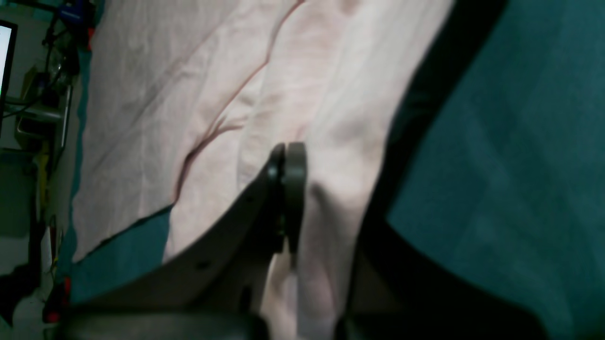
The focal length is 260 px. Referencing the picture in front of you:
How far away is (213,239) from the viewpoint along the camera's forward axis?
0.066m

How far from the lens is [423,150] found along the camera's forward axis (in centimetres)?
9.6

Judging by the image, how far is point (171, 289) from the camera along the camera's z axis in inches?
1.91

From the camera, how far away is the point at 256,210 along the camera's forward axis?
0.078m

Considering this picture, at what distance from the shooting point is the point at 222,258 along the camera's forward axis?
58mm

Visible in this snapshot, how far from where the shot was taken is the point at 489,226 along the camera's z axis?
0.274ft

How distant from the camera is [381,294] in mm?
53

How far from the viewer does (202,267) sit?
0.184ft

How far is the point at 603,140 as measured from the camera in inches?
2.70
